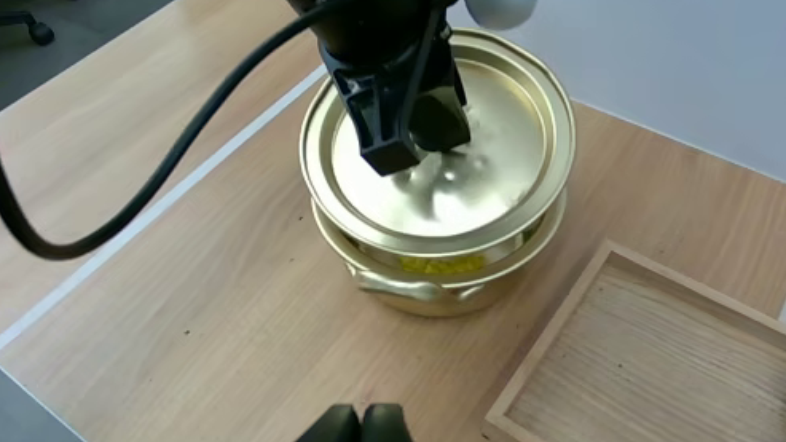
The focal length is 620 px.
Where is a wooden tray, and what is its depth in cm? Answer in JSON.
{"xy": [654, 396], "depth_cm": 37.7}
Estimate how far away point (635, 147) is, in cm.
51.3
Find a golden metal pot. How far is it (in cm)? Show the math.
Pixel: (426, 236)
Edge pixels: (321, 226), (573, 128)
Size in the image = √((573 − 321)² + (226 − 128)²) = 270 px
Actual size ≈ 16.7 cm
Distance from the camera = focal length × actual size / size in the image = 620 × 16.7 / 270 = 38.3 cm
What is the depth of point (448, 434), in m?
0.376
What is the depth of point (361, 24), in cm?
26.7
